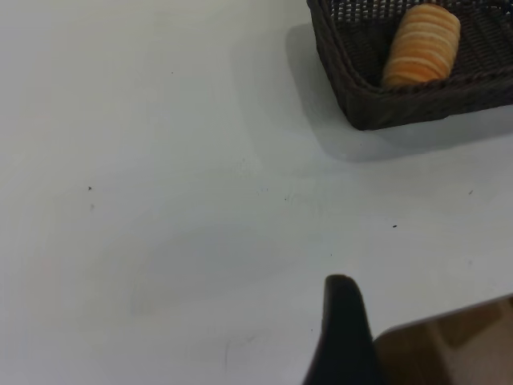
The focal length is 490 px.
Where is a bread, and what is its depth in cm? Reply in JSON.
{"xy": [426, 40], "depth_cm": 48.8}
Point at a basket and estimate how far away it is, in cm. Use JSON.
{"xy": [355, 30], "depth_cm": 57.9}
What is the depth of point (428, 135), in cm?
51.8
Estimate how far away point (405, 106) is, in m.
0.444
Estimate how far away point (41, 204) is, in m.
0.476
